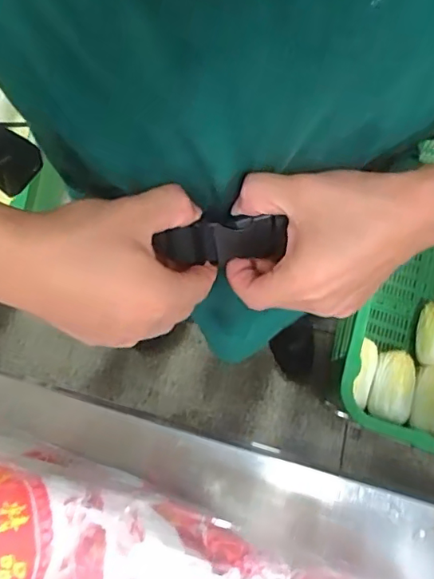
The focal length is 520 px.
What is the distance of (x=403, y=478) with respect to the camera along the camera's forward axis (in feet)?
4.383

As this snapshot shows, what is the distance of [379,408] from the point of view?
1.248 m

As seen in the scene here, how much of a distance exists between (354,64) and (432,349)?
121.0 cm

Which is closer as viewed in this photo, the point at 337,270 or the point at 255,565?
the point at 337,270

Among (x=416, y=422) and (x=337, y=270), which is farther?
(x=416, y=422)

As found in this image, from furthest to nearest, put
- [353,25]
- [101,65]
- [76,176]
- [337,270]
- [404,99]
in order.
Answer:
[76,176]
[337,270]
[404,99]
[101,65]
[353,25]

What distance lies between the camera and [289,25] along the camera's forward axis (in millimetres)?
209

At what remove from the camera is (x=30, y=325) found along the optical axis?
4.361 feet

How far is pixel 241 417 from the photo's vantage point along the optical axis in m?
1.321

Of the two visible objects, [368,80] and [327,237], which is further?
[327,237]

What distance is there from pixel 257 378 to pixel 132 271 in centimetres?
110.4

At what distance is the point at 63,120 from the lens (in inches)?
11.53

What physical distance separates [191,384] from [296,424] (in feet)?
0.910

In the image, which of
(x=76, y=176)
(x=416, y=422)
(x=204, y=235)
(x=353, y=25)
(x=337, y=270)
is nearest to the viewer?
(x=353, y=25)

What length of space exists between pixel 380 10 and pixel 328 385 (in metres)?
1.214

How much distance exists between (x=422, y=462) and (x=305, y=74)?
4.389 ft

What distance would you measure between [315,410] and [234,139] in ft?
3.728

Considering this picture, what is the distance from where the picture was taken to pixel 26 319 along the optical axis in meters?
1.341

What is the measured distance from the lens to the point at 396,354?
1274 millimetres

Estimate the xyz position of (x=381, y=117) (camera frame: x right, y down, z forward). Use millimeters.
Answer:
(86, -89, 269)

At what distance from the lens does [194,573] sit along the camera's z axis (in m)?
0.386

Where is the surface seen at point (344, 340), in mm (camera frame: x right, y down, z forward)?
(303, 121, 1256)

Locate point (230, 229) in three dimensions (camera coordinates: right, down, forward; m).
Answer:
(0.008, -0.037, 0.321)
